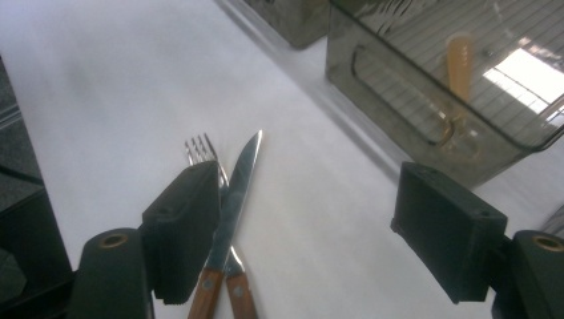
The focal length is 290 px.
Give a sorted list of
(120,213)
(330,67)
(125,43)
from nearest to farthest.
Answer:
(120,213), (330,67), (125,43)

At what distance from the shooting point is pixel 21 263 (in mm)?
280

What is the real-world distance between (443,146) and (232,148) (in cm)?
15.3

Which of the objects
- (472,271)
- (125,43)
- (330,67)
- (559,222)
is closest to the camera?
(472,271)

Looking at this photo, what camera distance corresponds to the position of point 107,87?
274mm

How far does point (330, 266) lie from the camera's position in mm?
193

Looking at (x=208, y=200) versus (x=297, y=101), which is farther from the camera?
(x=297, y=101)

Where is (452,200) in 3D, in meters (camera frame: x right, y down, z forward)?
(0.043, 0.010, 0.072)

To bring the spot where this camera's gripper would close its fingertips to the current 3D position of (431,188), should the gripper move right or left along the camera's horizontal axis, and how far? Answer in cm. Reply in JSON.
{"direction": "right", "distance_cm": 3.2}

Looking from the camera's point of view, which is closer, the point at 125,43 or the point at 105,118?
the point at 105,118

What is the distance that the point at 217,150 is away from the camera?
0.236 metres

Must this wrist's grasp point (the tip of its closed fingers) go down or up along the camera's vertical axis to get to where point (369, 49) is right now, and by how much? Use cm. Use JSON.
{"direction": "up", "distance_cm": 7.8}

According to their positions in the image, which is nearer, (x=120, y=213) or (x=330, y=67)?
(x=120, y=213)

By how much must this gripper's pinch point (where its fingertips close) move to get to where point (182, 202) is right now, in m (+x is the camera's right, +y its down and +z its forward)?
(-0.034, 0.004, -0.039)

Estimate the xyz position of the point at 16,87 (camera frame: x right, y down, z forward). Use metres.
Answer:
(-0.259, -0.071, 0.281)

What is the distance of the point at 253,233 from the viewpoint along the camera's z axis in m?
0.206

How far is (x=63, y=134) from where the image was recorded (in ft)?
0.831

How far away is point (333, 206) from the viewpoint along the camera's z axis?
21.0cm

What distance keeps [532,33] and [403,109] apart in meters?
0.185

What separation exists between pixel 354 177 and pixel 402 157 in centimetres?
4.1

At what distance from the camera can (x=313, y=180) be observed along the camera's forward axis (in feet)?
0.722

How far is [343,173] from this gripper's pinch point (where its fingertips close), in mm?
115

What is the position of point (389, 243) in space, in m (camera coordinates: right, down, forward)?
(0.073, 0.058, 0.197)

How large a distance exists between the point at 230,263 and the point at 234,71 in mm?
172

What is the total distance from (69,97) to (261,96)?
0.598 feet

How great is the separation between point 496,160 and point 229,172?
0.568 ft

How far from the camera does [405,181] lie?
0.089 metres
